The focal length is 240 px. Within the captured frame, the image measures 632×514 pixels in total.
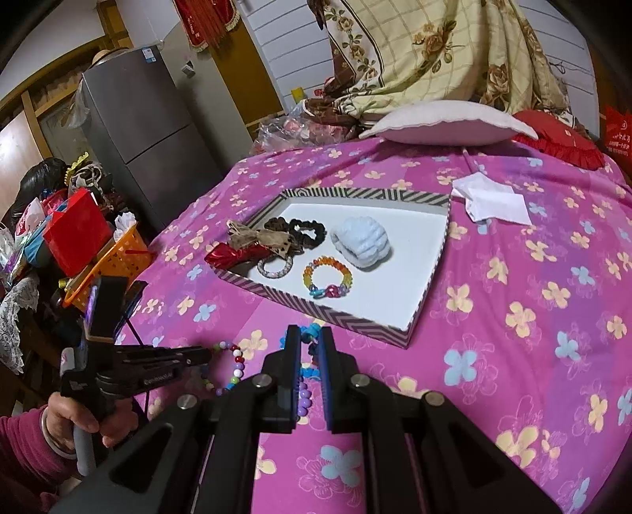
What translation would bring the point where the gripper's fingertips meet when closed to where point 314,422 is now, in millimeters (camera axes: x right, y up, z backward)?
(7, -101, -58)

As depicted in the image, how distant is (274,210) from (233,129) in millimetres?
1428

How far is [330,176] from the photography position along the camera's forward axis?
548 mm

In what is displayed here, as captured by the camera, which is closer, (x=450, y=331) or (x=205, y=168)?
(x=450, y=331)

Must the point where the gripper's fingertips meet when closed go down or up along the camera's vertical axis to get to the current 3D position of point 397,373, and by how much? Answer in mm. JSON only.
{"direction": "down", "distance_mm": 57}

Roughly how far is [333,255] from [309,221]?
115 mm

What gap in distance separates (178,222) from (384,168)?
0.669 meters

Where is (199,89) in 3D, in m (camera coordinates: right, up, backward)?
(-0.780, 1.334, -1.291)

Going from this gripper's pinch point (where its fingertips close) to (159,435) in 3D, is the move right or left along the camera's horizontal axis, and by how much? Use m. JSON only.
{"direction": "left", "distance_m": 0.042}

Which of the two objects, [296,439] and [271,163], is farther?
[271,163]

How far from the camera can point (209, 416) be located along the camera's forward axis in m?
0.063

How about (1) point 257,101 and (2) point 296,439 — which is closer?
(2) point 296,439

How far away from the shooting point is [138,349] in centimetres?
21.8

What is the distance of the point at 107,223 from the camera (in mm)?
478

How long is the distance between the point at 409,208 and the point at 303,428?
33.1 centimetres

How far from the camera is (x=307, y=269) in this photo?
32.7 cm

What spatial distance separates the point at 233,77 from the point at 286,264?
1.458 m

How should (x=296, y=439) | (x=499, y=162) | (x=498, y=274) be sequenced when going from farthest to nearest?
(x=499, y=162) → (x=498, y=274) → (x=296, y=439)

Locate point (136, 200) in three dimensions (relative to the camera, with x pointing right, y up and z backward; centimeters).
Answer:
(-99.0, 41.2, -113.3)

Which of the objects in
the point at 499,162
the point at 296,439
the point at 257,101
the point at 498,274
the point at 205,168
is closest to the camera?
the point at 296,439

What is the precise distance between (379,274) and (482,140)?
17.81 inches

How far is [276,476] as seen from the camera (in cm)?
15.6

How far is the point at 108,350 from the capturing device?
142 mm

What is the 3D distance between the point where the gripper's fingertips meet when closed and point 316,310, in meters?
0.123

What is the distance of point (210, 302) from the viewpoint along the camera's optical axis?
364mm

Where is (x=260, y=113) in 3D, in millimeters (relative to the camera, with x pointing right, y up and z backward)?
(-276, 969, -1247)

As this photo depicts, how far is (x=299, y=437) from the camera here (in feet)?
0.592
